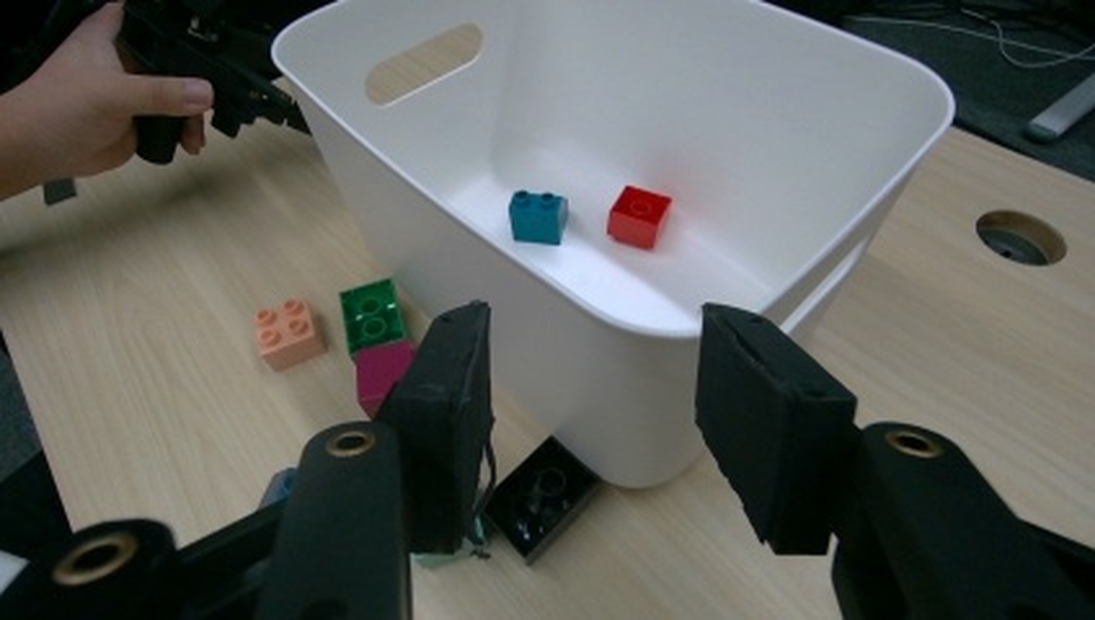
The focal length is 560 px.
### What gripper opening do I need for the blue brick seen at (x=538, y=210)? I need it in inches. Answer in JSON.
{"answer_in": 1.4}

